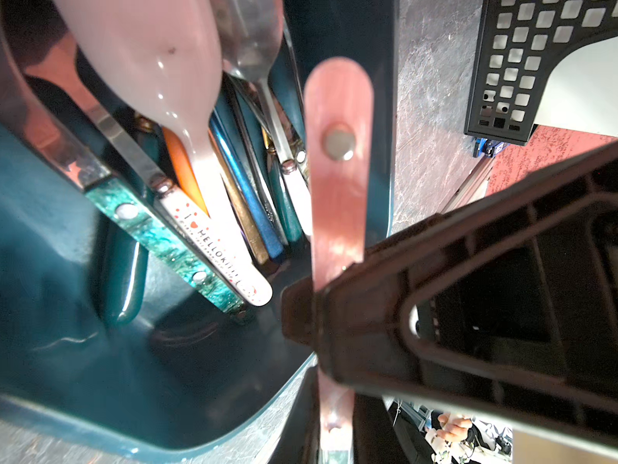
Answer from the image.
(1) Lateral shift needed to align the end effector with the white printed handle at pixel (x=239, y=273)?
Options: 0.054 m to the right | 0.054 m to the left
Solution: 0.054 m to the left
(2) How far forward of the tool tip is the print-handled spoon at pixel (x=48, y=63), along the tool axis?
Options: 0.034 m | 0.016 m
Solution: 0.034 m
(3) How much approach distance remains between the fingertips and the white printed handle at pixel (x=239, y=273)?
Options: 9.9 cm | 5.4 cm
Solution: 5.4 cm
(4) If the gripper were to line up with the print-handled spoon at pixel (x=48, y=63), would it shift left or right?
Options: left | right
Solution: left
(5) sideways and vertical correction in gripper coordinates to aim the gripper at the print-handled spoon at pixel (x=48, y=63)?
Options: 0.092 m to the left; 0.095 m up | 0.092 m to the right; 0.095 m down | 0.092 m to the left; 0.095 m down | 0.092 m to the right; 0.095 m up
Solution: 0.092 m to the left; 0.095 m up
